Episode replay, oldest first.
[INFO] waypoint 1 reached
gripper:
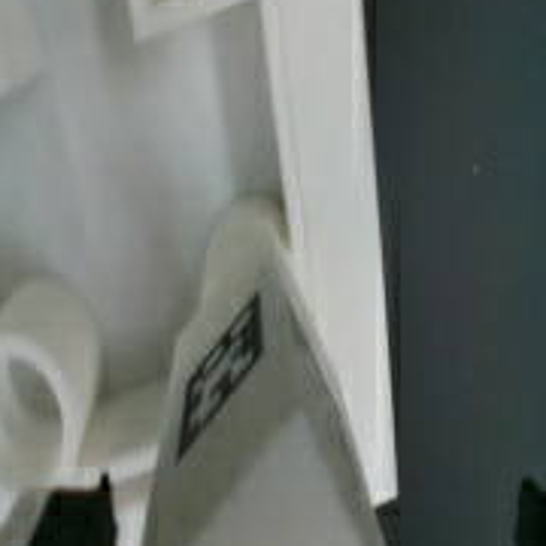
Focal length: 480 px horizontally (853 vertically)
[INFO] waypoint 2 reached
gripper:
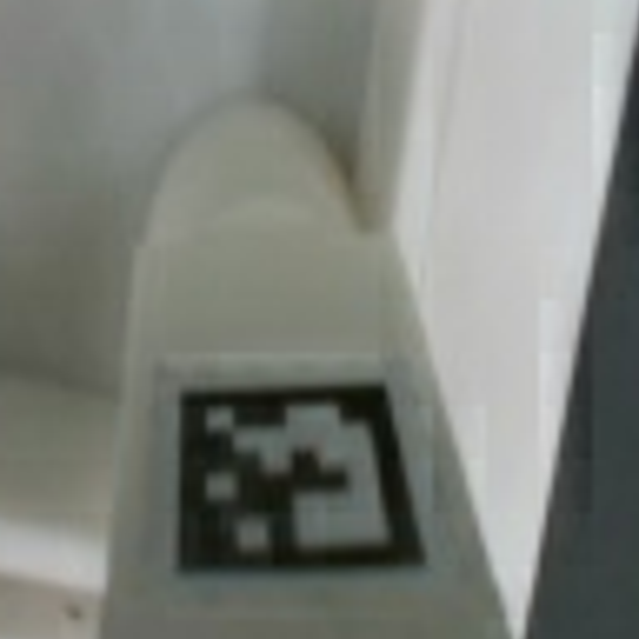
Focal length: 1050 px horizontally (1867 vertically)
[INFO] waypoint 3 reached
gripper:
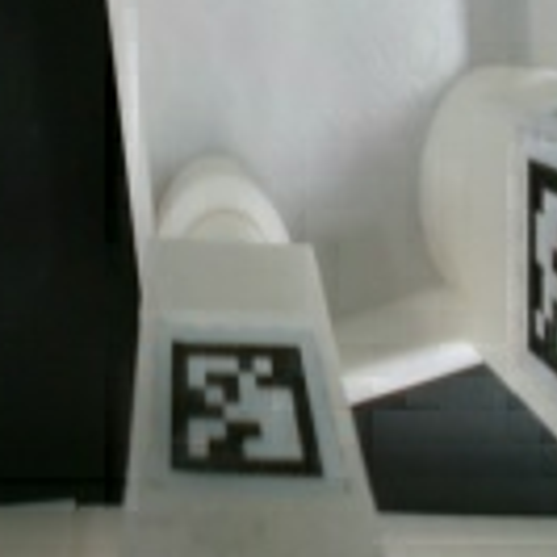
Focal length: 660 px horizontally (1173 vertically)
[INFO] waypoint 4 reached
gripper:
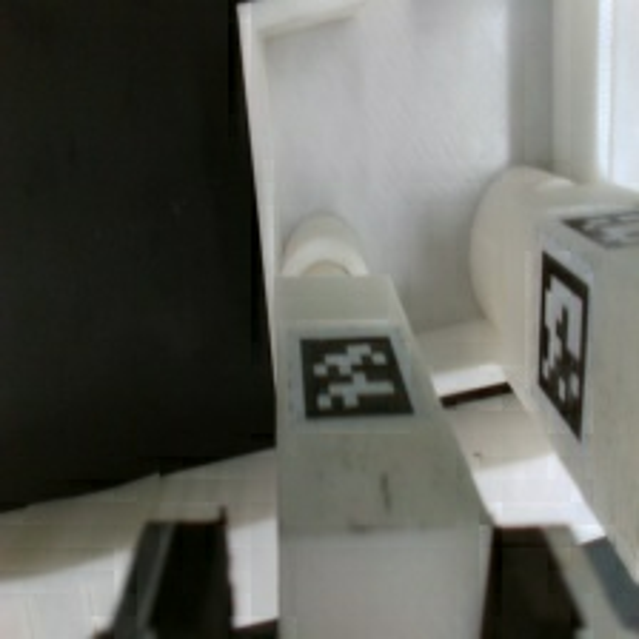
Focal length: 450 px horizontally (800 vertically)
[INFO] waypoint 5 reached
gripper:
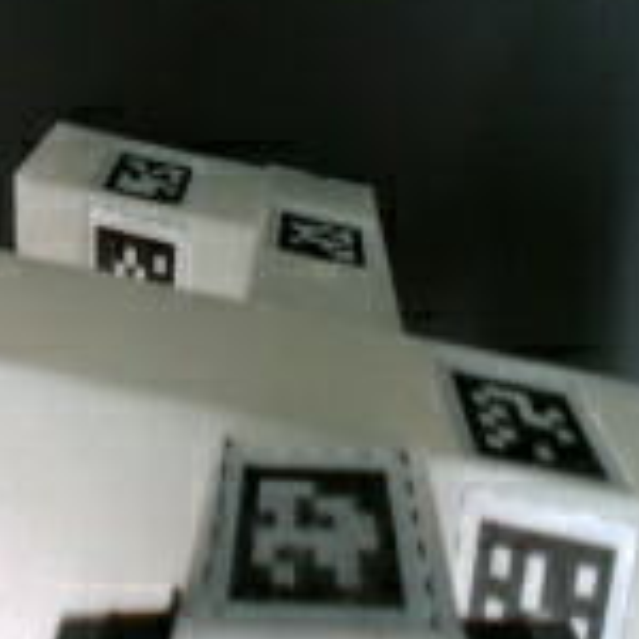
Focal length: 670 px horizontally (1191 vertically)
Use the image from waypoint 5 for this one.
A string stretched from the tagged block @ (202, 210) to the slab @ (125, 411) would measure 7.4 cm.
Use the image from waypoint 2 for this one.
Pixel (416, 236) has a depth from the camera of 13.0 cm.
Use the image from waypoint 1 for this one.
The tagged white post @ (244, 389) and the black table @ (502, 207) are 12.2 cm apart.
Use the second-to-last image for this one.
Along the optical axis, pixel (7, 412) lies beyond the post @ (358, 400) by 8.3 cm.
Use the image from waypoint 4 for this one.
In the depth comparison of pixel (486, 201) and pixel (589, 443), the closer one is pixel (589, 443).
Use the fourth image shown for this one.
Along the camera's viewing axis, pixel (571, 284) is 10.3 cm out.
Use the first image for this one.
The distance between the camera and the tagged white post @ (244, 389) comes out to 8.4 cm.
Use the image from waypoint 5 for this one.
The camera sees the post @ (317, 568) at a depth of 7.3 cm.
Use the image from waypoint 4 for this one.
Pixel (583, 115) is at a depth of 14.3 cm.
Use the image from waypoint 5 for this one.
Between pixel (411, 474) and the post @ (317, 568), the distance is 1.7 cm.
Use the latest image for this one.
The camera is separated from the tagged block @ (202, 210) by 16.8 cm.
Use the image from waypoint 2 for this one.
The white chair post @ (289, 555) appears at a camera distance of 8.0 cm.
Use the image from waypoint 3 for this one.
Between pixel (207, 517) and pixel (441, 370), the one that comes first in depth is pixel (207, 517).
